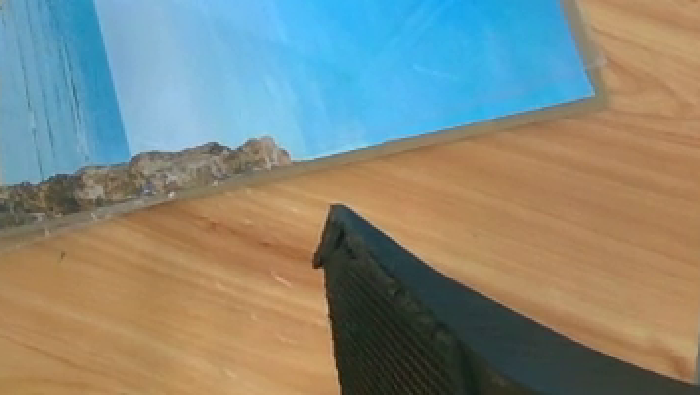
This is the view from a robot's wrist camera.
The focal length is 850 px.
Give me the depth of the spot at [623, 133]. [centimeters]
It's 39.1 centimeters away.

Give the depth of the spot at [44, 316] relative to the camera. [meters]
Approximately 0.307 meters.

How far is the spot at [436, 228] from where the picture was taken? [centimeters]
35.9 centimeters from the camera.

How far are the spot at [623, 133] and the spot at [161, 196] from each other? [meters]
~0.199 meters

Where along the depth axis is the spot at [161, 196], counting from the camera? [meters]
That's 0.321 meters.

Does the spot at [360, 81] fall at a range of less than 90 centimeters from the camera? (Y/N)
Y

